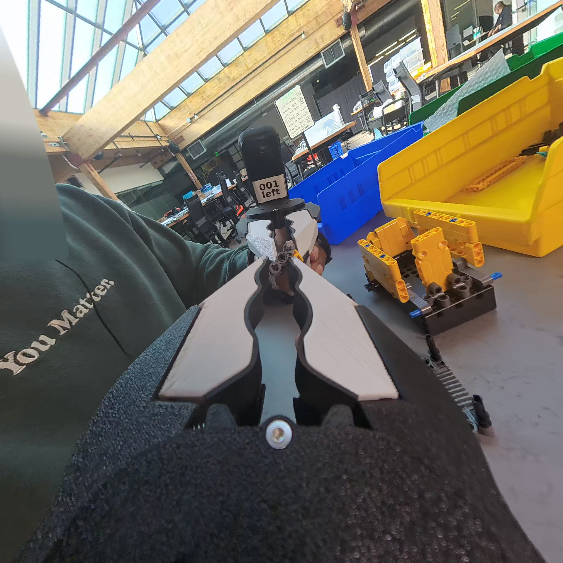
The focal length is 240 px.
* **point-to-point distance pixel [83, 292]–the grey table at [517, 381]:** 36.9 centimetres.
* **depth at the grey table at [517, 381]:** 15.0 centimetres.
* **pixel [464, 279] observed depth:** 19.3 centimetres.
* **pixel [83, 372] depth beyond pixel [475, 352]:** 3.0 centimetres.
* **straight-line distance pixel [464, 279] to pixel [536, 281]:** 6.2 centimetres.
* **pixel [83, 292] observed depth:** 24.3 centimetres.
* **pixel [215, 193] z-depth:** 417.1 centimetres.
